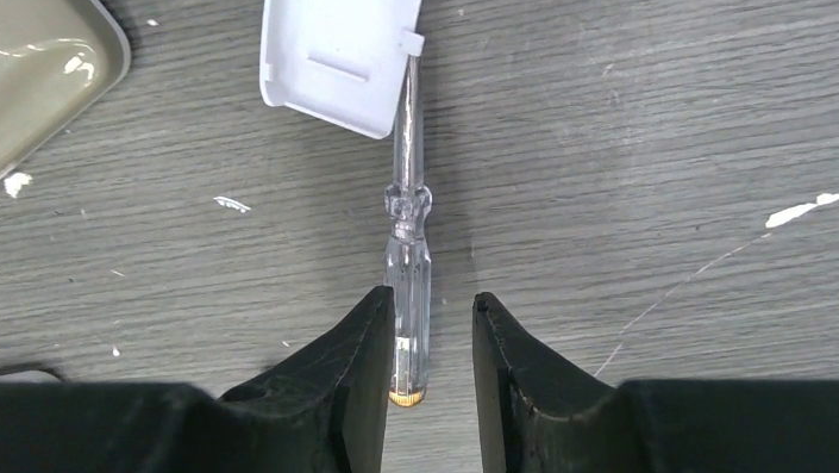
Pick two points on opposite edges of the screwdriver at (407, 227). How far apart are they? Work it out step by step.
Actual size ≈ 10.7 cm
Opposite edges: (405, 406), (409, 56)
Size in pixels = √((409 − 405)² + (406 − 56)²) = 350 px
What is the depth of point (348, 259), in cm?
15.9
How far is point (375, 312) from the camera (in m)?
0.122
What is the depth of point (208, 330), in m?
0.172
